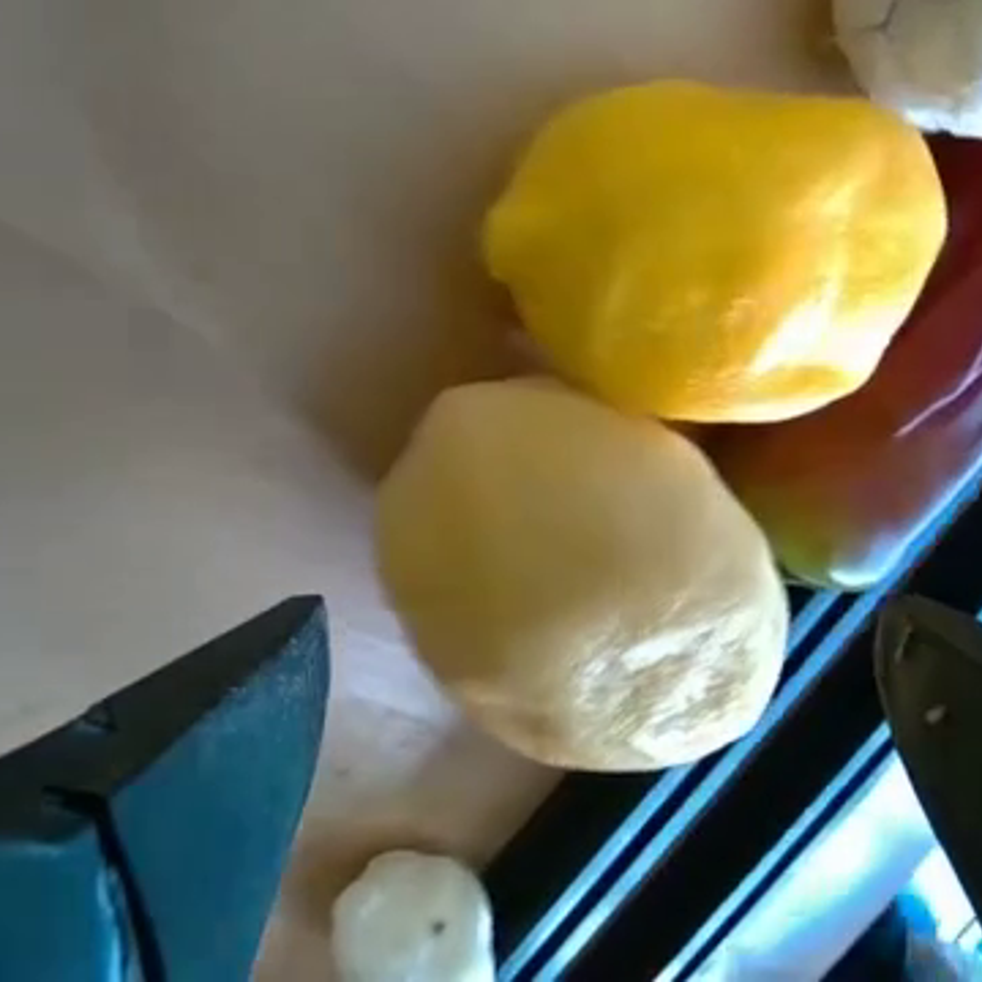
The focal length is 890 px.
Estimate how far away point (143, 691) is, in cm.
7.9
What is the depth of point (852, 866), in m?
0.249
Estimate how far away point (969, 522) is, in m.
0.213
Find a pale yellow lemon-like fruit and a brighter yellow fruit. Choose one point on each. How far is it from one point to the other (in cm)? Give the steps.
Pale yellow lemon-like fruit: at (571, 549), depth ≈ 11.8 cm
Brighter yellow fruit: at (718, 219), depth ≈ 11.2 cm
Gap in the image plane ≈ 4.6 cm
Depth gap = 11.8 - 11.2 = 0.6 cm
Straight-line distance = √(gap in the image plane² + depth gap²) = √(4.6² + 0.6²) = 4.6 cm
